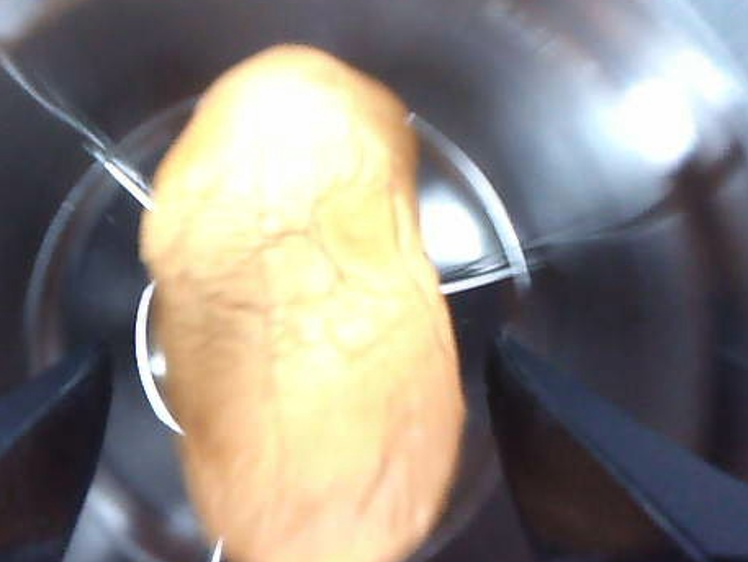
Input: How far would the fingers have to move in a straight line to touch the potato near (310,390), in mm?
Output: The fingertips are 15 millimeters from the potato near (310,390).
